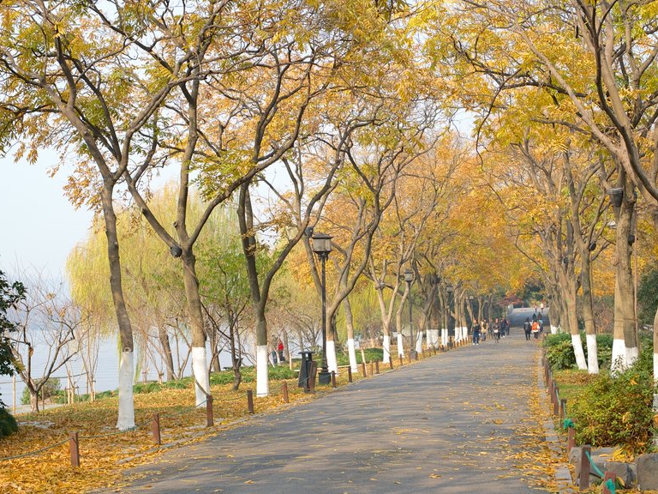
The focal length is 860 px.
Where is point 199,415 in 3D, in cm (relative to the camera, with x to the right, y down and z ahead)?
(-296, 384, 1969)

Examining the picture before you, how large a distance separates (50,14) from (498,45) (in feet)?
27.4

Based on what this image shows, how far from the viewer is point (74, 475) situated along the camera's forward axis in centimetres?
1179

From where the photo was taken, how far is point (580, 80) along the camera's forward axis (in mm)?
16582

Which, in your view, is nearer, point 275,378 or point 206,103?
point 206,103

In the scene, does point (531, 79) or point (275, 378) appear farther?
point (275, 378)

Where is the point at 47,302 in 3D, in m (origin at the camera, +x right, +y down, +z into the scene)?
(-11.79, 2.31, 36.17)

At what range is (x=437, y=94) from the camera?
18744mm

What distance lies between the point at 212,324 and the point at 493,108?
63.4ft

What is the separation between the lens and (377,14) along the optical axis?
58.0 ft

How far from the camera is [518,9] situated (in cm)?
1606

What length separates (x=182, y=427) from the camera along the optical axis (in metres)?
17.5

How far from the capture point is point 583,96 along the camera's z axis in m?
16.0

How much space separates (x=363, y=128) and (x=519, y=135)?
11.1m

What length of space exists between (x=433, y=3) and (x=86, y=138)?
25.1 feet

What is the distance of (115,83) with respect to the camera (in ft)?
65.9

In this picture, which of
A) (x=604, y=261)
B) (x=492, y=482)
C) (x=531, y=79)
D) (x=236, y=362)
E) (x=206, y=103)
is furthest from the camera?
(x=604, y=261)

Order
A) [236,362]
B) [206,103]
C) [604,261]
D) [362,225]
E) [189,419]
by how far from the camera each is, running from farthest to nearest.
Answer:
1. [604,261]
2. [362,225]
3. [236,362]
4. [206,103]
5. [189,419]

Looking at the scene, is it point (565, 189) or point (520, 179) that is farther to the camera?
point (520, 179)

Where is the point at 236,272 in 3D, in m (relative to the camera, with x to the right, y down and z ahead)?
(-3.28, 0.90, 30.80)

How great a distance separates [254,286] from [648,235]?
16673 mm

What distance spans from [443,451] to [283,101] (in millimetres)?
14795

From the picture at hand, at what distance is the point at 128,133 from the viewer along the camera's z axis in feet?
58.1
